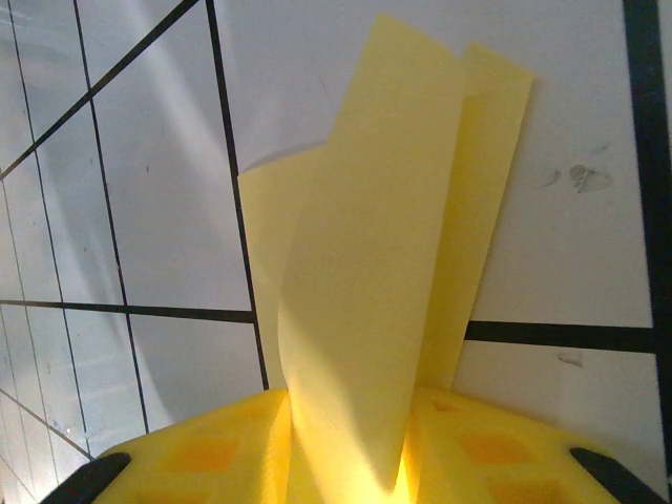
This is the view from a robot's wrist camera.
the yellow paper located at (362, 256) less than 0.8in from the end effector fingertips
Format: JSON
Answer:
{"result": false}
